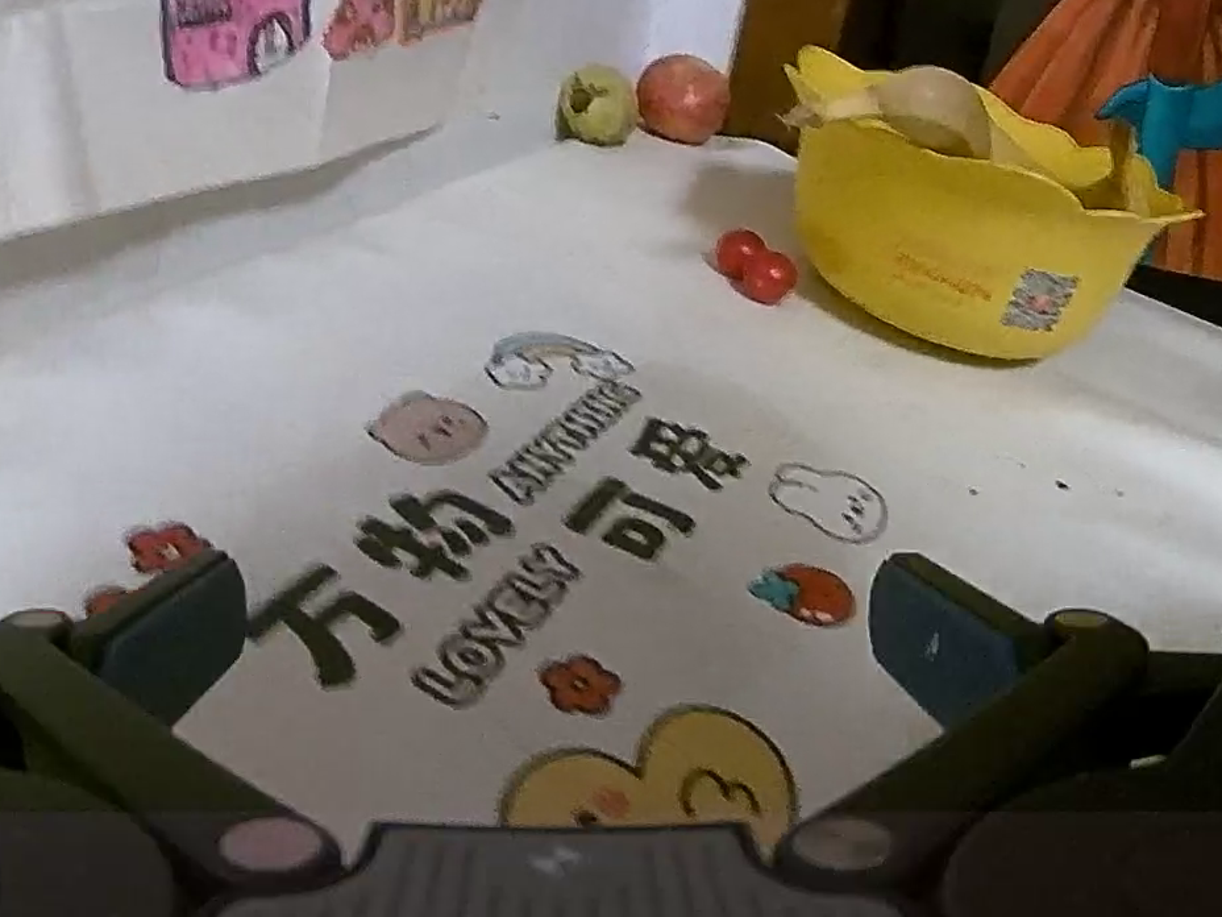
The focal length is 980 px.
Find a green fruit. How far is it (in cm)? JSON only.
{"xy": [597, 108], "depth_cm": 62.0}
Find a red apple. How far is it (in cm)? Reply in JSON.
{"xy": [684, 96], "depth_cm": 66.4}
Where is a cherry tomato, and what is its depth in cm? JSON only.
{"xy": [743, 245], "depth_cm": 46.3}
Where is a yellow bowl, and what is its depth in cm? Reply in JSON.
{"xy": [977, 257], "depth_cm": 38.1}
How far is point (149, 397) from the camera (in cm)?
28.9
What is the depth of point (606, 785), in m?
0.194
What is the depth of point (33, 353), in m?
0.295
